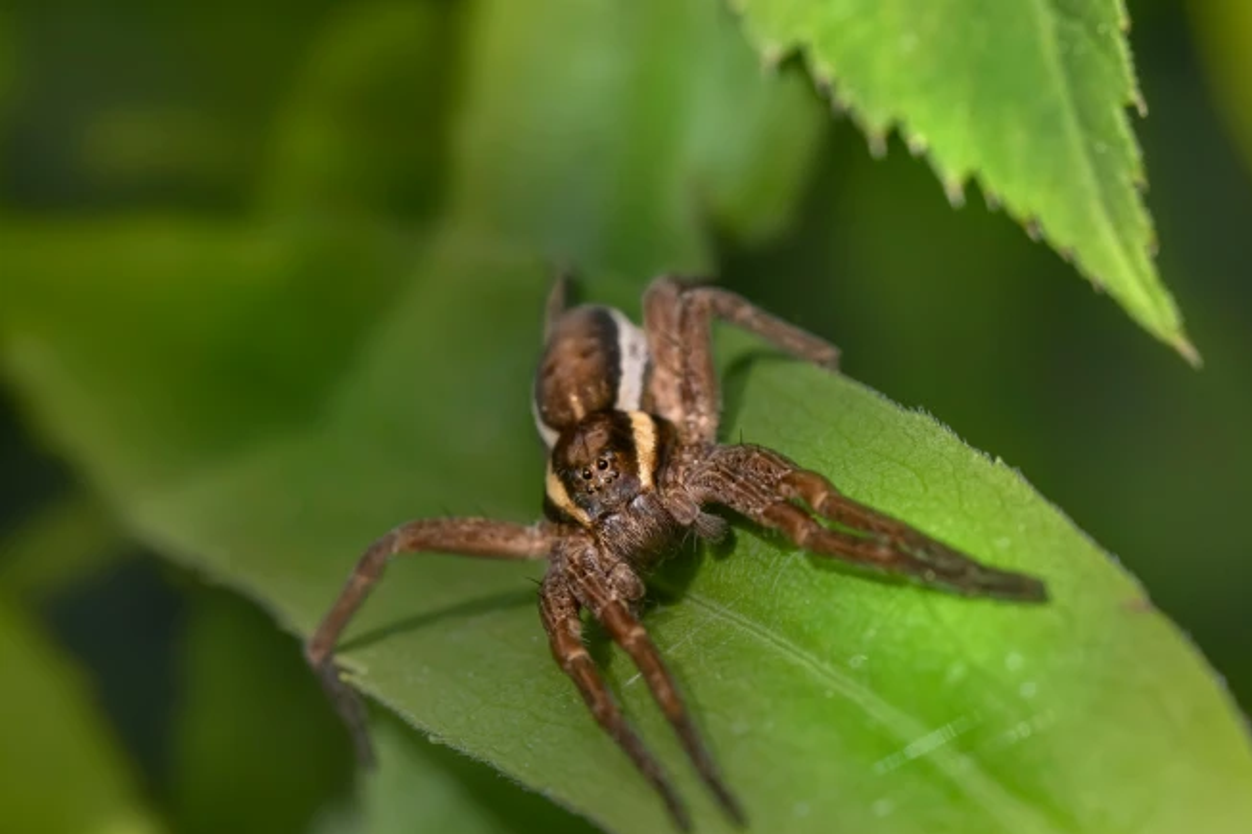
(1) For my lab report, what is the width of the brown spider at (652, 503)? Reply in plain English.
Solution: The brown spider at (652, 503) measures 3.4 cm across.
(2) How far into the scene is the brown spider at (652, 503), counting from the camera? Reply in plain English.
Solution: Seen from the camera, the brown spider at (652, 503) lies at a depth of 9.0 cm.
